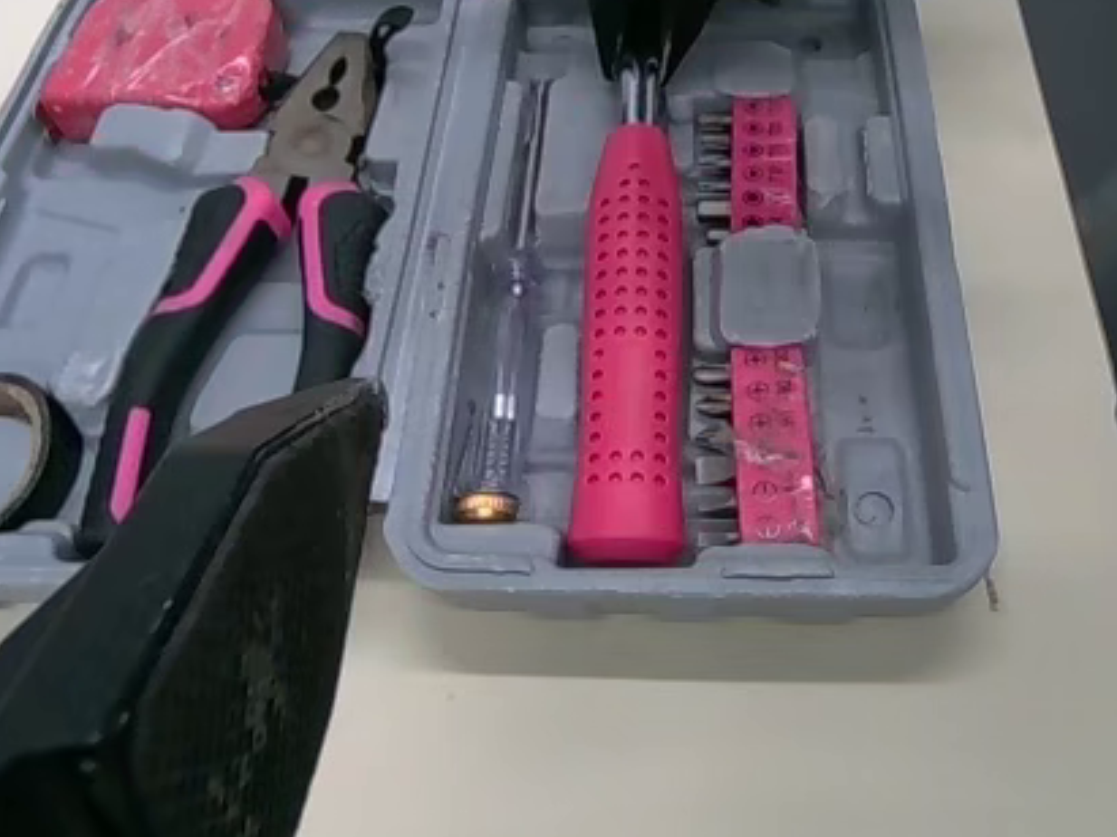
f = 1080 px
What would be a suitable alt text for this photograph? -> An open grey case holding pink and black hand tools rests on a pale surface, with black gripper fingers in view.
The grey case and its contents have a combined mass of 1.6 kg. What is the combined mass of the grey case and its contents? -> 1.6 kg
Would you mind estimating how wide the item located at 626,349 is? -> About 22 mm.
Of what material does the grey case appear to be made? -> The grey case appears to be made of moulded plastic.
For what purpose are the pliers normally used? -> They are normally used for gripping, bending and cutting wire or other small objects.
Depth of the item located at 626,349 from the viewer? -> About 234 mm.
